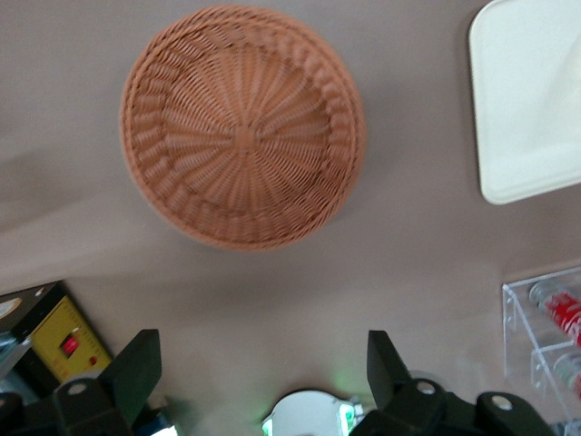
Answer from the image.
Work out how far left or right the basket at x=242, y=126 is from the claw.
0.051 m left

Report the depth value at the basket.
0.457 m

Figure out if the end effector must move up or down in its own image frame to point at the basket.
up

